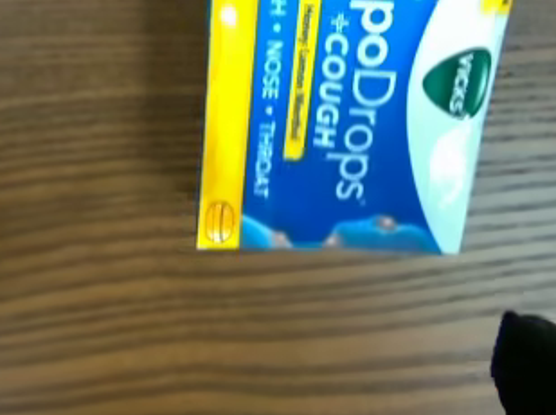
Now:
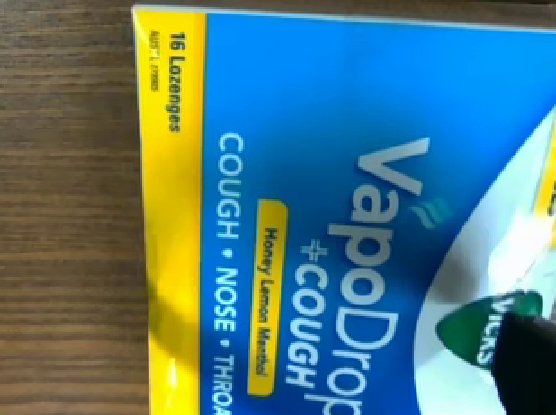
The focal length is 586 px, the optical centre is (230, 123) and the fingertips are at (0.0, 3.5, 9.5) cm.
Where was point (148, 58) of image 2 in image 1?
out of view
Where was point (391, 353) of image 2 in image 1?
[391, 107]
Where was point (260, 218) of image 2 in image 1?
out of view
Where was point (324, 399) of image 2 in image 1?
[341, 157]
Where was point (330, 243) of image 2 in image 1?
[350, 15]
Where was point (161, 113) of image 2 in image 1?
out of view
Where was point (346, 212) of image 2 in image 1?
out of view
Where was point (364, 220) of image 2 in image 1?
out of view
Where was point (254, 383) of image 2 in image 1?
[289, 147]
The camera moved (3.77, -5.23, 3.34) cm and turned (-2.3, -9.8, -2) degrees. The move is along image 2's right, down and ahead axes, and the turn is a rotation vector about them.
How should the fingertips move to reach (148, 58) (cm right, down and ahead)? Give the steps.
In image 1: out of view, so can't triangulate
Estimated depth ≈ 9.4 cm
Right of the camera = (x − centre x) × depth / focal length = (148 − 230) × 9.4 / 586 = -1.3 cm
Down from the camera = (y − centre y) × depth / focal length = (58 − 123) × 9.4 / 586 = -1.0 cm
From the fingertips = (right, down, depth) − fingertips = (-1.3, -1.0, 9.4) − (0.0, 3.5, 9.5) = (-1.3, -4.5, -0.1) cm
If I closed now, would that point be between the fingertips? no
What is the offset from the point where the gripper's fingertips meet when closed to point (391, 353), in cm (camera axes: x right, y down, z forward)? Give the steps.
In image 1: (391, 107)
Lens distortion: small
Corrected for the turn = (391, 107) rotated by (2.3, 9.8, 2) degrees = (507, 89)
Disparity in y = 89 − 353 = -264 px
Pixels from centre = 89 − 123 = -34 px
Depth = (focal length × move down − pixels from centre × move ahead) / disparity = (586 × (-5.23) − (-34) × 3.34) / (-264) = (-3064.78 − (-113.56)) / (-264) = -2951.22 / (-264) = 11.2 cm
Right of the camera = (x − centre x) × depth / focal length = (391 − 230) × 11.2 / 586 = 3.1 cm
Down from the camera = (y − centre y) × depth / focal length = (353 − 123) × 11.2 / 586 = 4.4 cm
From the fingertips = (right, down, depth) − fingertips = (3.1, 4.4, 11.2) − (0.0, 3.5, 9.5) = (3.1, 0.9, 1.7) cm
If I closed now, would that point be between the fingertips? maybe
